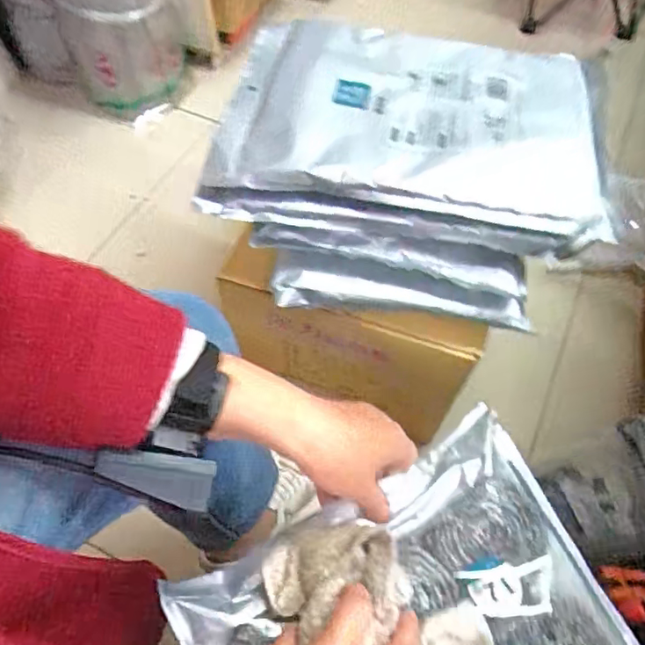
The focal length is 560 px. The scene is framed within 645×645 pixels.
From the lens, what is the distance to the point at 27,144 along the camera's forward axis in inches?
47.59

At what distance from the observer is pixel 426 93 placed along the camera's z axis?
0.612 m

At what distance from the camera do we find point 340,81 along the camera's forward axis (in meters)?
0.614

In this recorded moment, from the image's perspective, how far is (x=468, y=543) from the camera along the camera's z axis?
394 millimetres

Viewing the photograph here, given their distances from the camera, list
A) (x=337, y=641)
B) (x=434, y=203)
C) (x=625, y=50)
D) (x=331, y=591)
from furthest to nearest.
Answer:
(x=625, y=50) > (x=434, y=203) > (x=331, y=591) > (x=337, y=641)

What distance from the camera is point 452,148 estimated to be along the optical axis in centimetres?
55.7

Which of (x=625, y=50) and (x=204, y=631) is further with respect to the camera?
(x=625, y=50)

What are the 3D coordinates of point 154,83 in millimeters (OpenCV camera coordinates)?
(-354, -502, 1176)

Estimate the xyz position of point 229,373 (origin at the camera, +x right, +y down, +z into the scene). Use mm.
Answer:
(-55, 31, 332)

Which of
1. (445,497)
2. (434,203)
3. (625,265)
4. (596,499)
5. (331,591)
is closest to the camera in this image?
(331,591)

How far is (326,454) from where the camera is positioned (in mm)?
349

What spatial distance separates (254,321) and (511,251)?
1.018 ft

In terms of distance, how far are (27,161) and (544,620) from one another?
4.190ft

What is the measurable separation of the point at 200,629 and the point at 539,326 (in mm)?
903

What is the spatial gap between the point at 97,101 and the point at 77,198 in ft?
0.753

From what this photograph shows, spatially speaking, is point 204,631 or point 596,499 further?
point 596,499

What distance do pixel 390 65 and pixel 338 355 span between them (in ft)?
1.130

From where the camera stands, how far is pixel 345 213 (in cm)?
56.5

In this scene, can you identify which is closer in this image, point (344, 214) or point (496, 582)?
point (496, 582)

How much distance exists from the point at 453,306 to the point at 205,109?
0.872 metres

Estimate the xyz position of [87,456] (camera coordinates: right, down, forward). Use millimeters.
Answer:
(-135, 77, 322)

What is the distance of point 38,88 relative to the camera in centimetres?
133.1

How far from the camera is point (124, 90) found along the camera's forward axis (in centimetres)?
119.3
